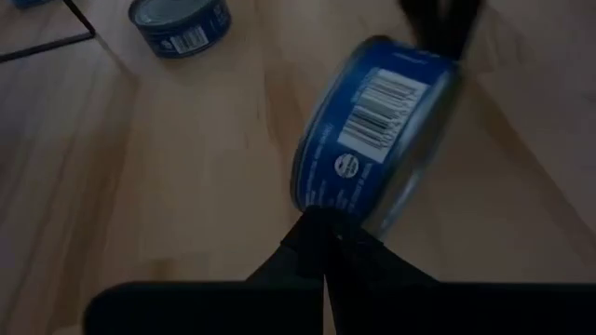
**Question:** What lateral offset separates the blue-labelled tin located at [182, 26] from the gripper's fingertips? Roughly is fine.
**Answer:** 11 cm left

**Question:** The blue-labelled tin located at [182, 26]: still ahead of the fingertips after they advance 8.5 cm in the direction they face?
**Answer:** yes

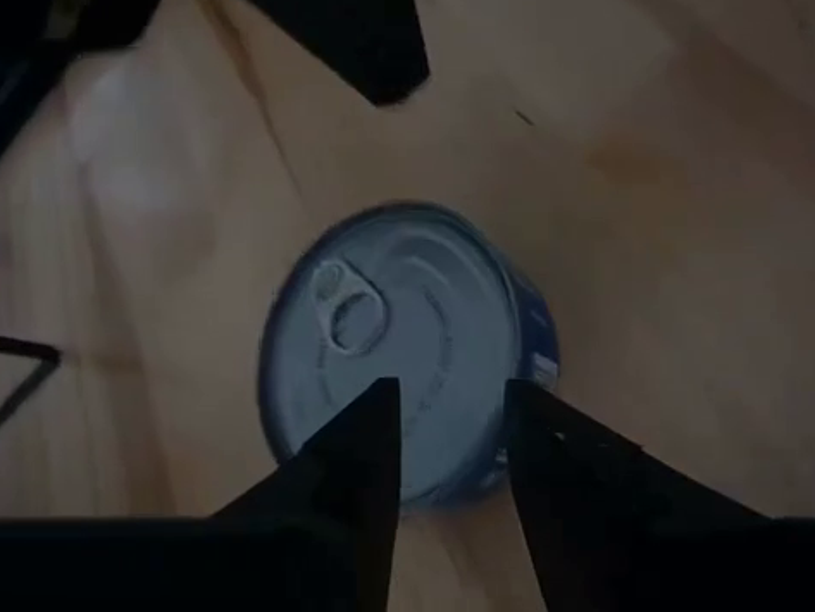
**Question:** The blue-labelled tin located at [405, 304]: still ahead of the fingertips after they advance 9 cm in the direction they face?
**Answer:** no

